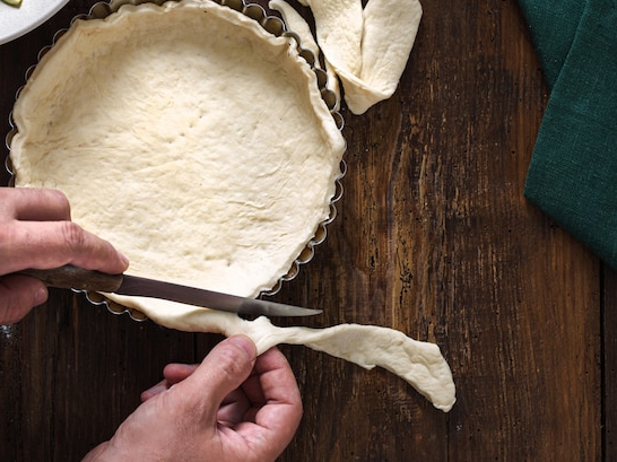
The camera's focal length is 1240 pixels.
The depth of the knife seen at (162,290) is 78.7 cm.
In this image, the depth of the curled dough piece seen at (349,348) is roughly 85.3 cm.
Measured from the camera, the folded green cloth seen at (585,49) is 86.9 cm away.
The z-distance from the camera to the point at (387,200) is 88.1 cm.
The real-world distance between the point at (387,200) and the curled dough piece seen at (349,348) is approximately 10.7 cm.
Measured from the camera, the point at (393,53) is 86.6 cm away.
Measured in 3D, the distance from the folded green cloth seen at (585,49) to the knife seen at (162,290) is 33.9 cm.
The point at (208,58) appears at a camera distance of 84.9 cm.
